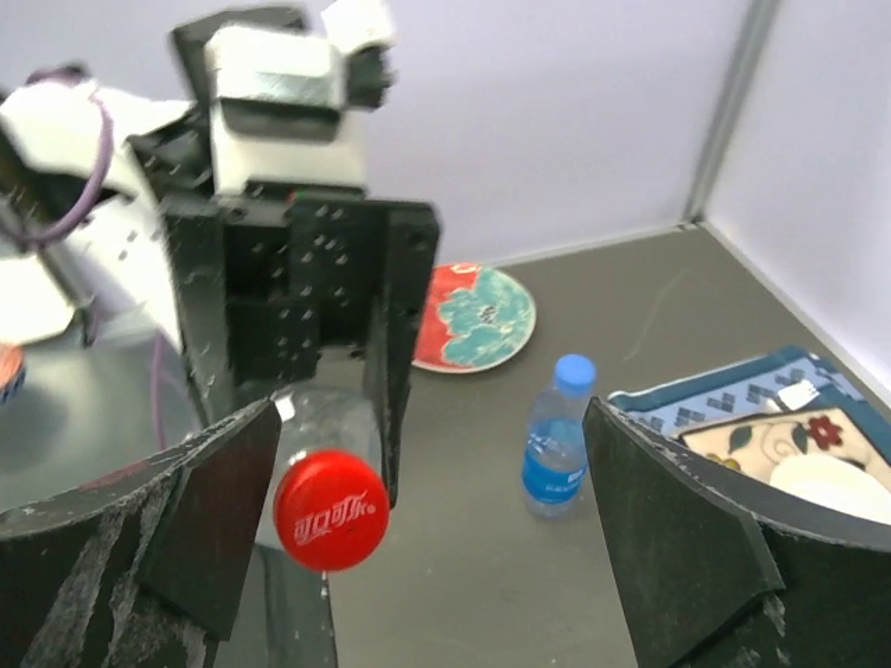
(1) From the camera's perspective, if the gripper moves sideways to knock the bottle at pixel 554,462 aside, is the gripper side closest to the bottle at pixel 554,462 its left or right?
Solution: right
(2) If the image were flipped left-to-right, on which side of the blue cap at pixel 574,369 would the red cap at pixel 332,501 be, left or right?
Solution: right
(3) Which direction, right or left from the camera's perspective, does the blue cap at pixel 574,369 travel if someone pushes it directly away from the red cap at pixel 332,501?
Solution: right
(4) Which of the bottle at pixel 554,462 or the red cap at pixel 332,501 could the wrist camera touch with a longer straight move?
Solution: the bottle
(5) Which of the red cap at pixel 332,501 or the blue cap at pixel 574,369 sits with a smaller gap to the image's lower border?
Solution: the red cap
(6) Someone ordered these by distance from the lens, farthest first: the bottle at pixel 554,462, then the red cap at pixel 332,501. Is that wrong or correct?
Solution: correct
